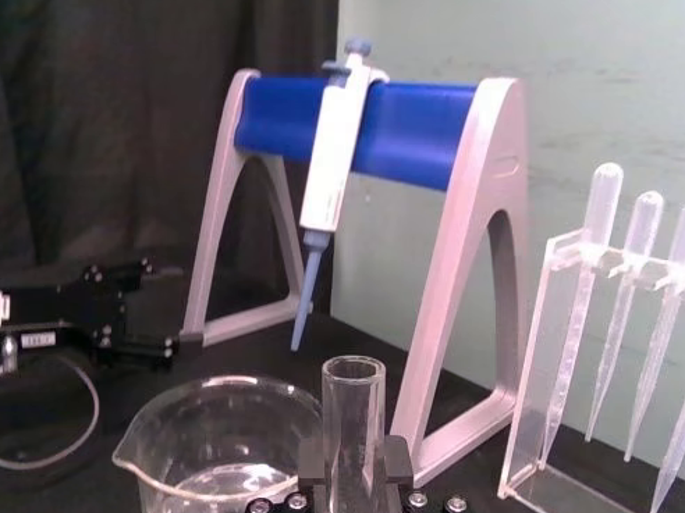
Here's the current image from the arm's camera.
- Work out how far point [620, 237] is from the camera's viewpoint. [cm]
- roughly 70.2 cm
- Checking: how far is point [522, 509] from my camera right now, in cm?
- roughly 38.2 cm
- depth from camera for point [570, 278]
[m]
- roughly 0.342 m
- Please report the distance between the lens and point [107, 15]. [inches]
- roughly 29.6 in
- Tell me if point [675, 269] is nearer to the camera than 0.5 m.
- yes
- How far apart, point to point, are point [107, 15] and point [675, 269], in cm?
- roughly 75.5 cm
